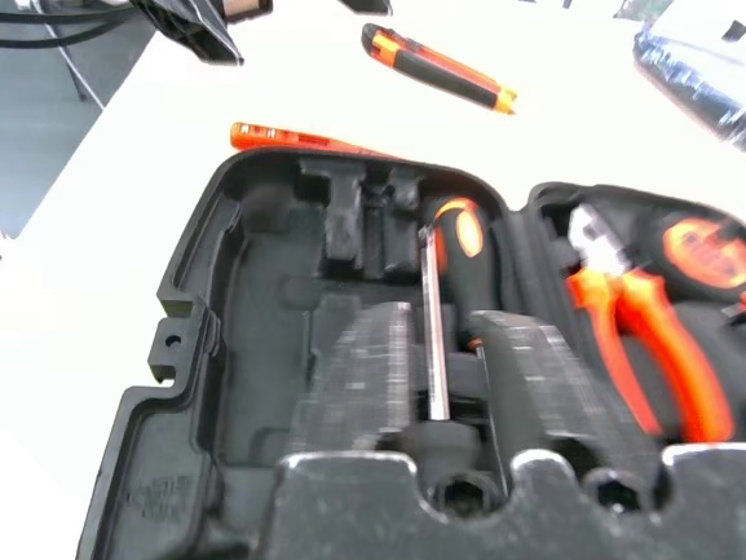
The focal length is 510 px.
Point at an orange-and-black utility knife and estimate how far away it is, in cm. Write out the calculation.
Location: (409, 57)
Endpoints: (362, 35), (514, 107)
Size in pixels = √((514 - 362)² + (107 - 35)²) = 168 px
True size ≈ 13.4 cm
Depth = focal length × true size / size in pixels = 510 × 13.4 / 168 = 40.7 cm
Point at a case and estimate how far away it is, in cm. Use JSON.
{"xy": [582, 498], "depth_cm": 5.4}
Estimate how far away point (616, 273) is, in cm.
24.2
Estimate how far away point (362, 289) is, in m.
0.228
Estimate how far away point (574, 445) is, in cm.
7.3
